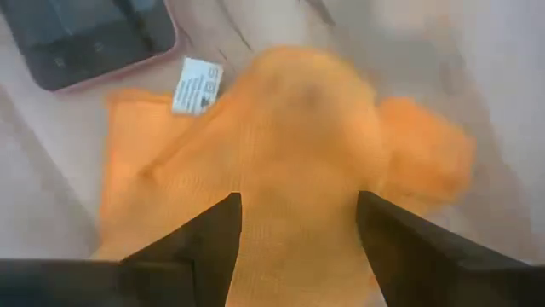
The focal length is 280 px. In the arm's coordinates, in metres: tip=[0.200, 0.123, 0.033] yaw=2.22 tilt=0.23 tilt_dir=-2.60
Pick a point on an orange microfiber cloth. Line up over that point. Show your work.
Orange microfiber cloth: pixel (294, 143)
Spot straight below the gripper: (295, 190)
Offset right in the image: about -0.001 m
Offset up in the image: about 0.021 m
Image right, in the arm's axes = (cos(yaw), sin(yaw)) = (cos(2.22), sin(2.22)) = (-0.605, 0.797)
Image up, in the arm's axes = (-sin(yaw), cos(yaw)) = (-0.797, -0.605)
Move = offset right * image right + offset up * image up = -0.001 * (-0.605, 0.797) + 0.021 * (-0.797, -0.605) = (-0.016, -0.014) m
Target = tip + move = (0.200, 0.123) + (-0.016, -0.014) = (0.184, 0.109) m
Length of the move = sqrt((-0.016)^2 + (-0.014)^2) = 0.021 m
Lined up to begin with (within 0.02 m)? 0.021 >= 0.02, so no
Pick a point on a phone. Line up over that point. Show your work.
Phone: pixel (83, 38)
Spot straight below the gripper: (295, 190)
Offset right in the image: about -0.109 m
Offset up in the image: about 0.074 m
Image right, in the arm's axes = (cos(yaw), sin(yaw)) = (cos(2.22), sin(2.22)) = (-0.605, 0.797)
Image up, in the arm's axes = (-sin(yaw), cos(yaw)) = (-0.797, -0.605)
Move = offset right * image right + offset up * image up = -0.109 * (-0.605, 0.797) + 0.074 * (-0.797, -0.605) = (0.007, -0.132) m
Target = tip + move = (0.200, 0.123) + (0.007, -0.132) = (0.207, -0.009) m
Length of the move = sqrt(0.007^2 + (-0.132)^2) = 0.132 m
Lined up to begin with (within 0.02 m)? 0.132 >= 0.02, so no
